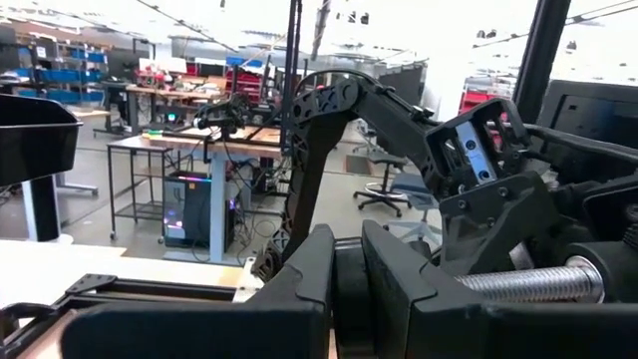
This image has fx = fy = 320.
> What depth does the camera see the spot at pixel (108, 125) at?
Roughly 4.17 m.
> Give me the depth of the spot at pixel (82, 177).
About 3.27 m.
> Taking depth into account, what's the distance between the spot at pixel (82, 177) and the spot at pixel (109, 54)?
It's about 1.84 m.
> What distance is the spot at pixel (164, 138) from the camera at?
Maybe 1.91 m.
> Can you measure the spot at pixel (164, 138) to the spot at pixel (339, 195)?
About 1.99 m, straight-line.
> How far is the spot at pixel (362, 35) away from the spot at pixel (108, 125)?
Just about 3.49 m.
